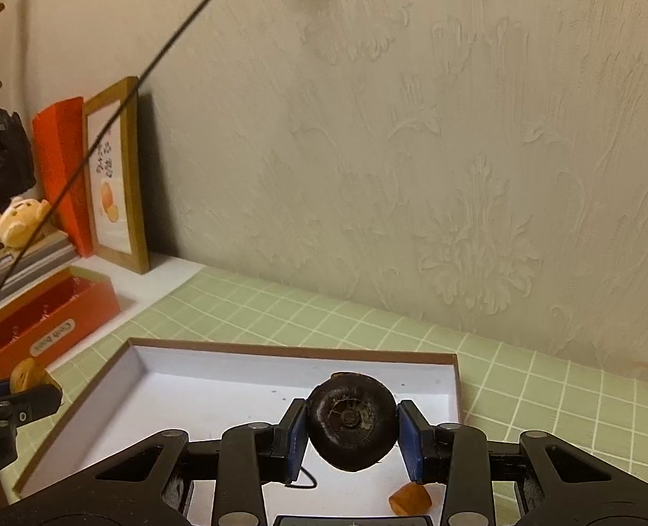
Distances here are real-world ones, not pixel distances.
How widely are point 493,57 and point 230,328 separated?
0.402m

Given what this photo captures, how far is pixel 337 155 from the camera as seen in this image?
43.9 centimetres

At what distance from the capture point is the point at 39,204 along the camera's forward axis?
2.558 feet

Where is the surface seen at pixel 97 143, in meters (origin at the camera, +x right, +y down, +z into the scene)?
(-0.253, -0.141, 0.374)

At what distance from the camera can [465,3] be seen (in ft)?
0.946

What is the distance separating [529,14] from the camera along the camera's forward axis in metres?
0.259

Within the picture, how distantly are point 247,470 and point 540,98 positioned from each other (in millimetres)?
354

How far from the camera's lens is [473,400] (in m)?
0.310

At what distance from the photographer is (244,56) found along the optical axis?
45.6cm

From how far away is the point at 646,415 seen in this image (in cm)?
24.6

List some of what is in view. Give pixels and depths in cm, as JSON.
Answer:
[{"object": "white-lined box", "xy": [197, 367], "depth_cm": 37.0}]

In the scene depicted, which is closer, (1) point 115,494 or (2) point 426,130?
(1) point 115,494

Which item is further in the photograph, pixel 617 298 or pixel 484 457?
pixel 617 298

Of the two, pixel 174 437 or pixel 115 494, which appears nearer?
pixel 115 494

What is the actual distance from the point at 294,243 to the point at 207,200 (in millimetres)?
181

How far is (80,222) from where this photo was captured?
76.7 cm

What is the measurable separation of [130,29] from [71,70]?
1.173ft

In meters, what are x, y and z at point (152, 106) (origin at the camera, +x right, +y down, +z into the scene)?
(-0.301, -0.281, 0.607)
